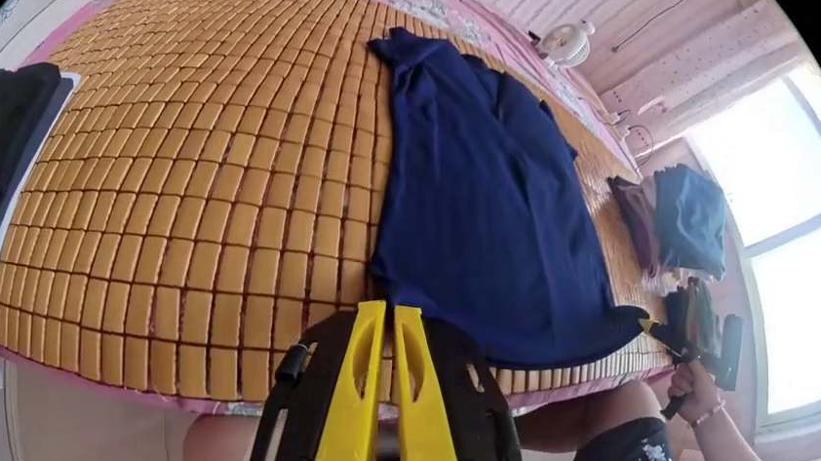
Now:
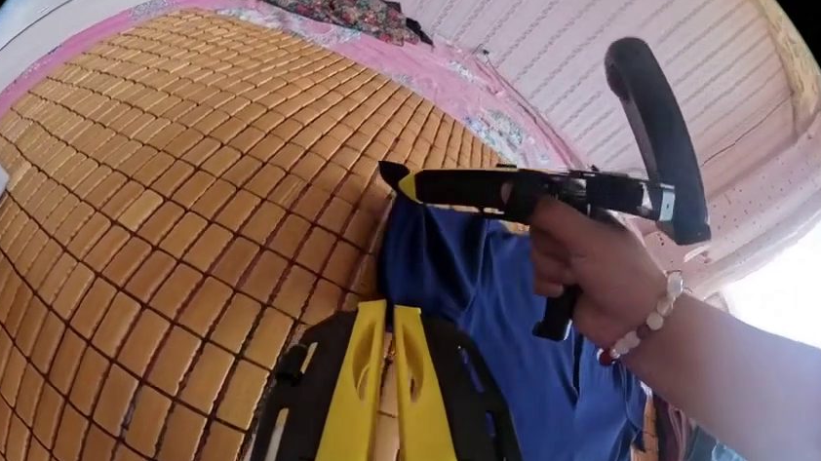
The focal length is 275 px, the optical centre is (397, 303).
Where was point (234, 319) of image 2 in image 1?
[265, 81]
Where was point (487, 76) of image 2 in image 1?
out of view
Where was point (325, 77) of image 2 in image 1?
out of view
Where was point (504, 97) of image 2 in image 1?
out of view
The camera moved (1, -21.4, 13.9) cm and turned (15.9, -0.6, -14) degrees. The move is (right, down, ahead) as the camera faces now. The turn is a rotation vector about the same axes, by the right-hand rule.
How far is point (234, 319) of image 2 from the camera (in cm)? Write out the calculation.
Same point in image 1: (265, 81)
Lens distortion: too large to triangulate
Depth by eye ≈ 15.1 cm
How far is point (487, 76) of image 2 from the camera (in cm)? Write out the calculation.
Same point in image 1: out of view, so can't triangulate
Depth by eye ≈ 81.0 cm
